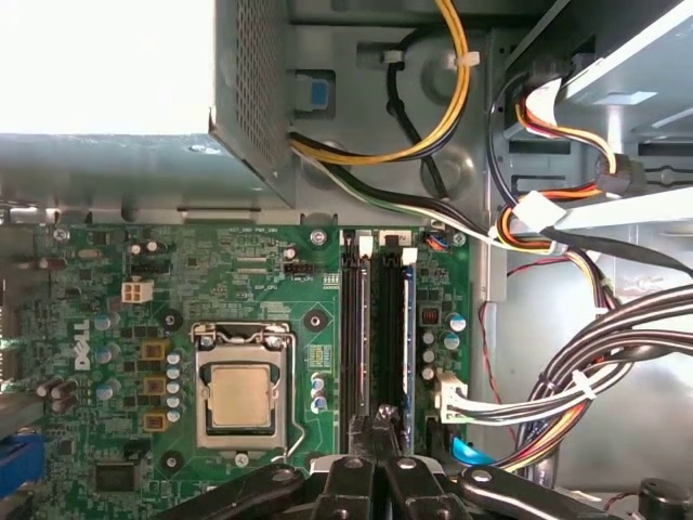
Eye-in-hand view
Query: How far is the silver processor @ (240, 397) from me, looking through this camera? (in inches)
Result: 8.7
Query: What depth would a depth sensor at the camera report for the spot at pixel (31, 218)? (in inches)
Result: 9.0
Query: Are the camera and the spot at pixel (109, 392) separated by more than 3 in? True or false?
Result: true
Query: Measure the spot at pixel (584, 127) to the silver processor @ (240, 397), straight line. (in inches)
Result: 8.5
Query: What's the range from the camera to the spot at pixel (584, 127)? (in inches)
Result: 8.0
